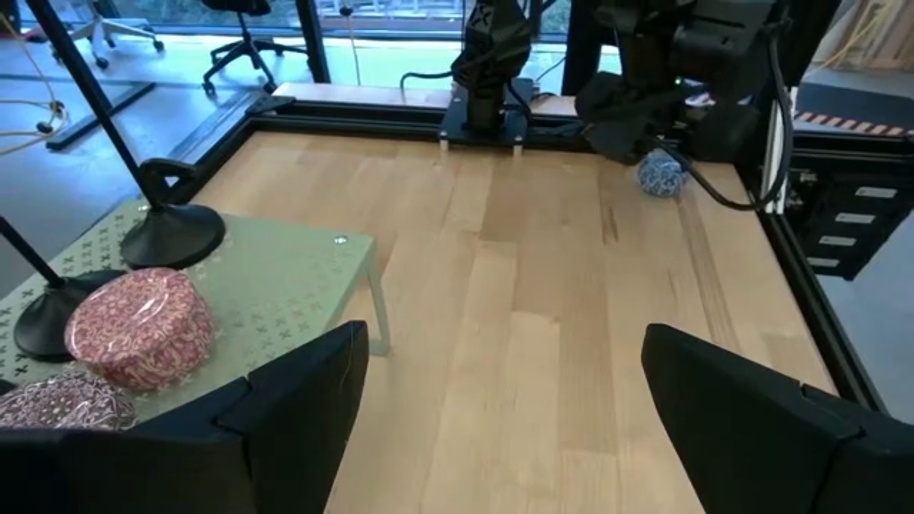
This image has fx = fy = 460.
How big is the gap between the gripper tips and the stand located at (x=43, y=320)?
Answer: approx. 30.2 centimeters
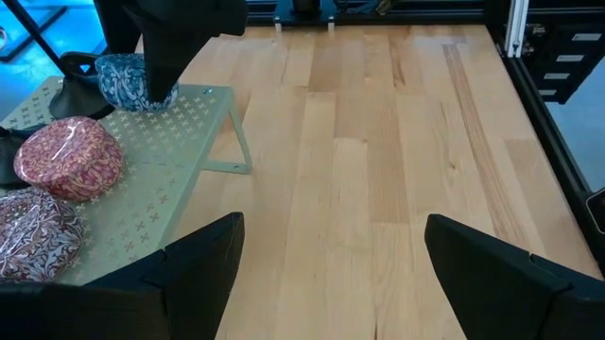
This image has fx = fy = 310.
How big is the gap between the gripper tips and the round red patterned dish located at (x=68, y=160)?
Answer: approx. 20.5 centimeters
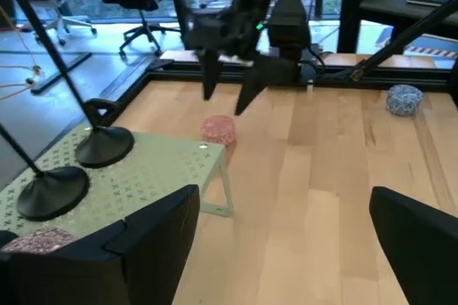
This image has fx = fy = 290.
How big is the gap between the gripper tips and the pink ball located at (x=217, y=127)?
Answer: approx. 43.4 centimeters
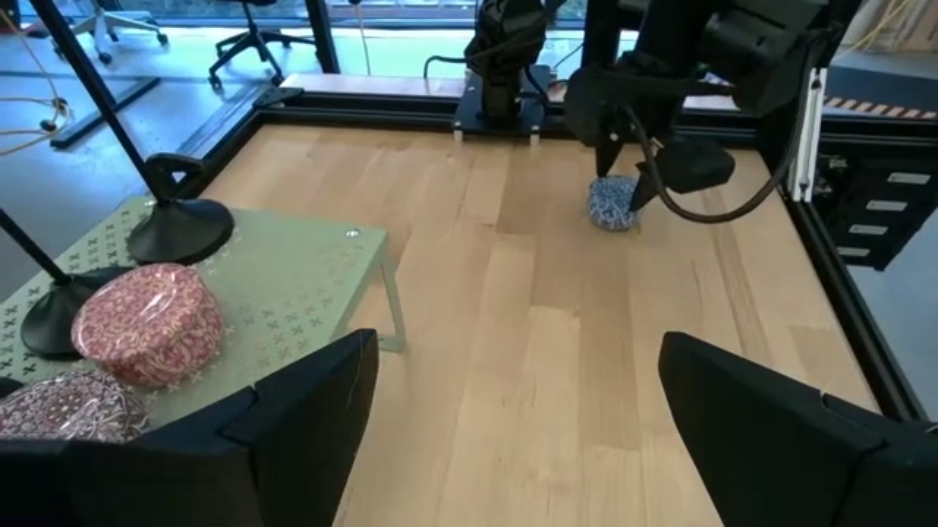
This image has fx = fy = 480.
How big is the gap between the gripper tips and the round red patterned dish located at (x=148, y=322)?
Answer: approx. 20.9 centimeters
